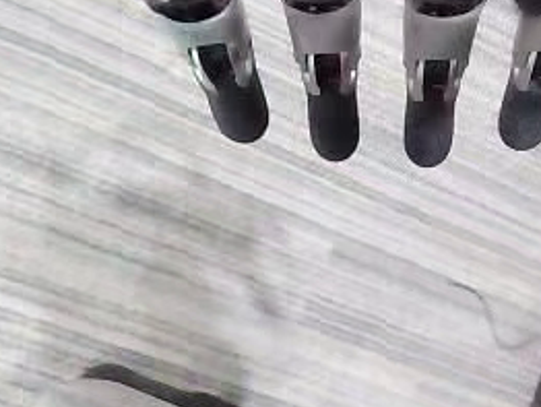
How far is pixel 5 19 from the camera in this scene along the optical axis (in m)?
0.602

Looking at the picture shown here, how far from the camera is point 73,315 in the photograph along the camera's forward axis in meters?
0.565

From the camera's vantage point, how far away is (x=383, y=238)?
587 millimetres

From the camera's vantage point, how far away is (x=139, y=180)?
586 millimetres

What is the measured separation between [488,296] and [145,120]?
1.148ft

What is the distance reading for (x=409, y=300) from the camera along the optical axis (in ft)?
1.895

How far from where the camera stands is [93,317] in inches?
22.26

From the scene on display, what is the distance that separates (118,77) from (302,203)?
185mm

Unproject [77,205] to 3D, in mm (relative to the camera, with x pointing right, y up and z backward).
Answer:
(-156, -5, -580)

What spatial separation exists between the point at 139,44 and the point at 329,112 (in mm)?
459

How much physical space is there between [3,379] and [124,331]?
0.099 metres

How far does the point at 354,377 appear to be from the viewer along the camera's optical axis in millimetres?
563

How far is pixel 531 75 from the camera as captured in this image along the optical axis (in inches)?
5.76

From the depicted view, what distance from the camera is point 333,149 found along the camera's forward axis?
0.609 ft

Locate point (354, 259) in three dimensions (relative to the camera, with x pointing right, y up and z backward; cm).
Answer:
(7.8, -5.1, -58.2)

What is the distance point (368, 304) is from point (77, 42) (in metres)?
0.332

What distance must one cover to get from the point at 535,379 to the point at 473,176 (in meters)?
0.211

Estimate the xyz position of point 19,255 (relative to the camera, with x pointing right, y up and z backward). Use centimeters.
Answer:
(-20.0, -4.6, -57.2)
